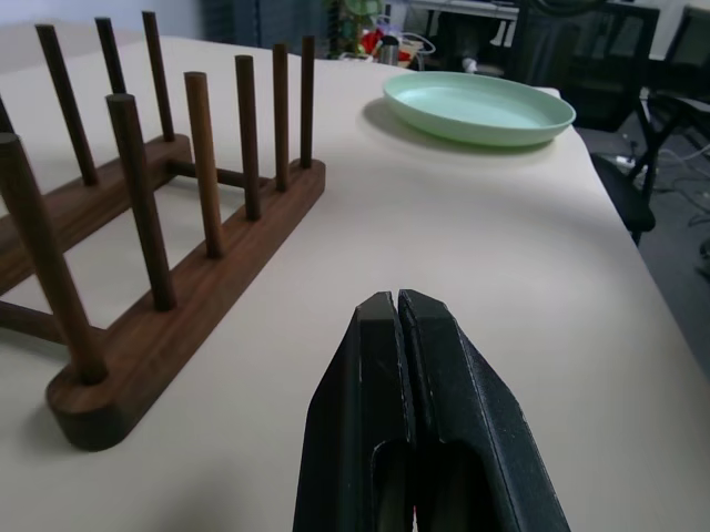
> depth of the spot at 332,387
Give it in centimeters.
7.0
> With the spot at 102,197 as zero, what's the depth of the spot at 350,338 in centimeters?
-16.5
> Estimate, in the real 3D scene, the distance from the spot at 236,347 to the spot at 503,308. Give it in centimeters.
12.8
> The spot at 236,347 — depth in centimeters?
18.3
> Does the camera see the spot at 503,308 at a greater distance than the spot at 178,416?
Yes.
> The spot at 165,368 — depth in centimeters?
16.1
